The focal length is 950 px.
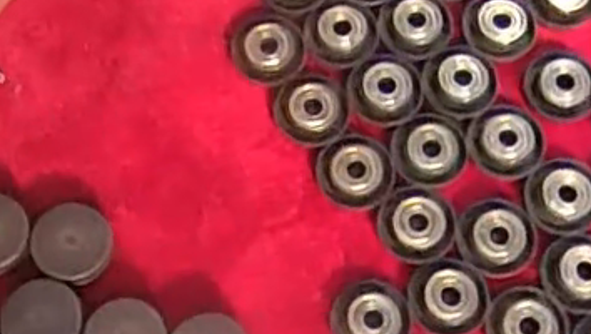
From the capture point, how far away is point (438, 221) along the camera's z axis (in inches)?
15.97

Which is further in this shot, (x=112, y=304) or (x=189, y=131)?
(x=189, y=131)

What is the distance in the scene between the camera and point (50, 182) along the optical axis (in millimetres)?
411

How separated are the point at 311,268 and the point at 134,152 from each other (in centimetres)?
9.4

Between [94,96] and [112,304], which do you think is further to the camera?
[94,96]

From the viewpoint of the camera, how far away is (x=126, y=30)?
1.450 ft

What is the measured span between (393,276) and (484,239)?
4.2 centimetres

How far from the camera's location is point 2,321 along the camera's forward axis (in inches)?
14.97

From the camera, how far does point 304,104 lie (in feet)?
1.38

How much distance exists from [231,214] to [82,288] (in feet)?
0.23

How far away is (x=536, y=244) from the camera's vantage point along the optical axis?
0.41m

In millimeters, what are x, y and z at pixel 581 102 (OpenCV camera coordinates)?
(127, -28, 430)

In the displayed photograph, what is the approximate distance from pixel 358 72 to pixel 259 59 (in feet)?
0.15

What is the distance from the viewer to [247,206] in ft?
1.35

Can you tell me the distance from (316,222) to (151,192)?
0.240 ft

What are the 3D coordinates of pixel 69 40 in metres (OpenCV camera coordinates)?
(-0.105, -0.059, 0.441)

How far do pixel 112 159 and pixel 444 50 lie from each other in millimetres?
156

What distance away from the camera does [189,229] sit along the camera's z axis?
1.339 feet

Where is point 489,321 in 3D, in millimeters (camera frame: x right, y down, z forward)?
(80, 63, 394)

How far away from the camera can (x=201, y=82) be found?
433 mm

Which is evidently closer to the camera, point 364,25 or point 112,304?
point 112,304
